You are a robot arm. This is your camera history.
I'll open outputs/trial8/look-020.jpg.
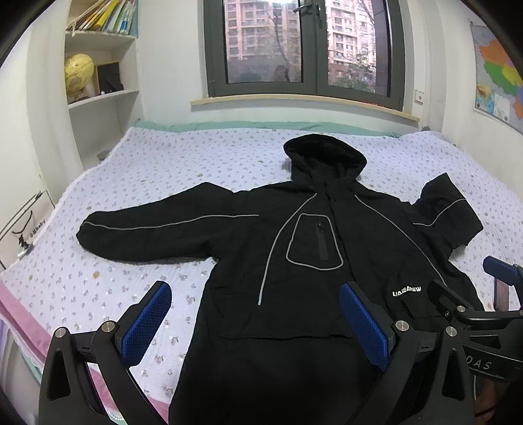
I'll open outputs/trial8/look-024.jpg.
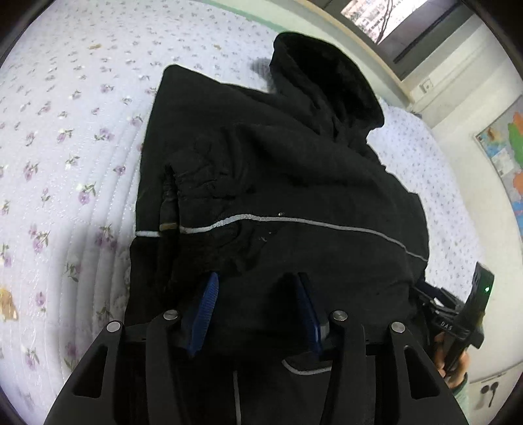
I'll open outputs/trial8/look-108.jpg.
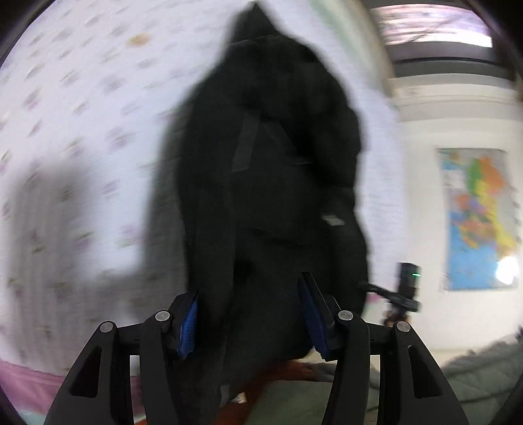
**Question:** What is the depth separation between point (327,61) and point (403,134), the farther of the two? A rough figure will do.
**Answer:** 46 cm.

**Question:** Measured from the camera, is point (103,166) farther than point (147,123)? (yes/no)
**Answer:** No.

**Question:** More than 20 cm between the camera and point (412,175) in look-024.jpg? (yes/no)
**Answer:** Yes.

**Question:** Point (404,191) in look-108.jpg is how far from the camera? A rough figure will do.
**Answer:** 95 cm.

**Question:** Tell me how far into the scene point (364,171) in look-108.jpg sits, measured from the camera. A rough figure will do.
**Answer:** 71 cm.

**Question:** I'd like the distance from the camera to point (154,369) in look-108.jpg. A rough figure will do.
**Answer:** 4 cm.

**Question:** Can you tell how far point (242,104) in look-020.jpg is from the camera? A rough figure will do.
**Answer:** 96 cm.

